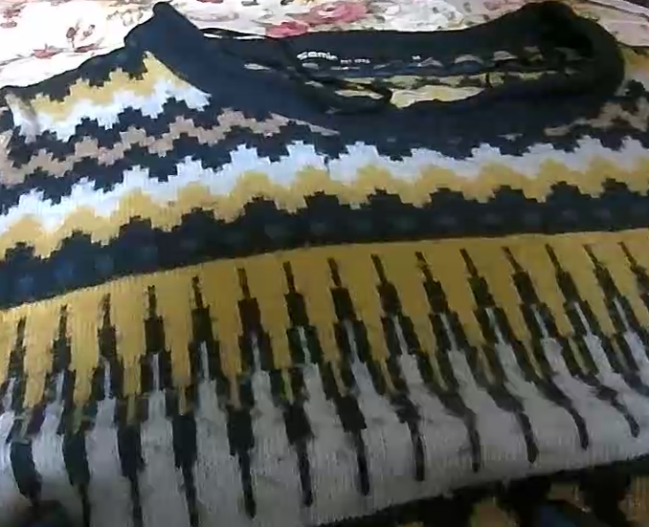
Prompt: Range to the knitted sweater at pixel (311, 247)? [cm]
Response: 19.0 cm

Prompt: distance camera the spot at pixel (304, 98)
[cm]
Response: 24.5 cm

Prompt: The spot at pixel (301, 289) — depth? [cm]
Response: 17.8 cm

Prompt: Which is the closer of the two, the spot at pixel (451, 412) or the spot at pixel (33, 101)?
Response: The spot at pixel (451, 412)

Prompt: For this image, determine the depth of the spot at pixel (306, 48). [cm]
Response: 27.8 cm

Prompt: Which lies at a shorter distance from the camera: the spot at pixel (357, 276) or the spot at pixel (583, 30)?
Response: The spot at pixel (357, 276)

